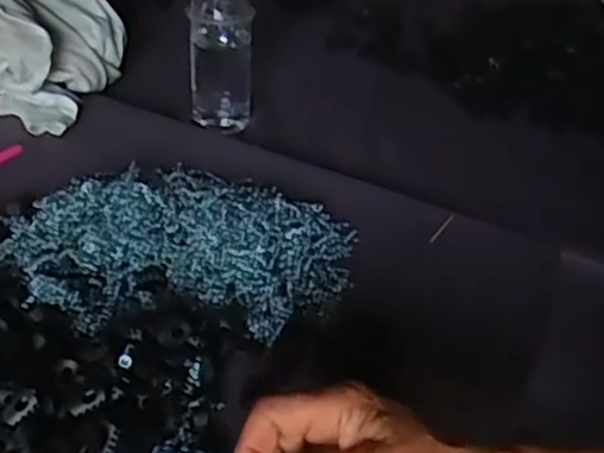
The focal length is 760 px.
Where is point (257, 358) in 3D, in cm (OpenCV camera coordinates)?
(-3.0, 8.9, 52.4)

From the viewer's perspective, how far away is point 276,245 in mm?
599

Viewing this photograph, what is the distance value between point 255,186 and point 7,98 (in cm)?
27.1

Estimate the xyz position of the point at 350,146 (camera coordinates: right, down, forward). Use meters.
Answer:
(0.050, -0.082, 0.787)

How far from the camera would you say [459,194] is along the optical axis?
0.73 m

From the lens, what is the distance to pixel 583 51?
2.975 ft

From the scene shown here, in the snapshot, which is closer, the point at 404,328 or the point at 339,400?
the point at 339,400

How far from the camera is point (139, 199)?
620 millimetres

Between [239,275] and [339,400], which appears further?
[239,275]

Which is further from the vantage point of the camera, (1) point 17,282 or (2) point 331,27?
(2) point 331,27

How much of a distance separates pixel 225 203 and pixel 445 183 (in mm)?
236

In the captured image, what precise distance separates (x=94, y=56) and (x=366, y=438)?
1.843 ft

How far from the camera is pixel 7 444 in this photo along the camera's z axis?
43.4cm

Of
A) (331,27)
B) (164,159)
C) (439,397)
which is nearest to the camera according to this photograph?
(439,397)

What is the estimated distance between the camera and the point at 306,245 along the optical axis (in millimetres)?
616

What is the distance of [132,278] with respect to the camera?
57.7 cm

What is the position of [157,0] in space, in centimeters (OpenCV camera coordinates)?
(-19.9, -31.2, 105.6)

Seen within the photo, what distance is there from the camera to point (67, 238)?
58.9cm

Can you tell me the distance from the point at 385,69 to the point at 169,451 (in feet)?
1.96

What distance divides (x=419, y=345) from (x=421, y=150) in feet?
0.91

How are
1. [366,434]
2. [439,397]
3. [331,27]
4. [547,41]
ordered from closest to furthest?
[366,434] < [439,397] < [547,41] < [331,27]

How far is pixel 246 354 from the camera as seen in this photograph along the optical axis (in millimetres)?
519

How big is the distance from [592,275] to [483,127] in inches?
9.19
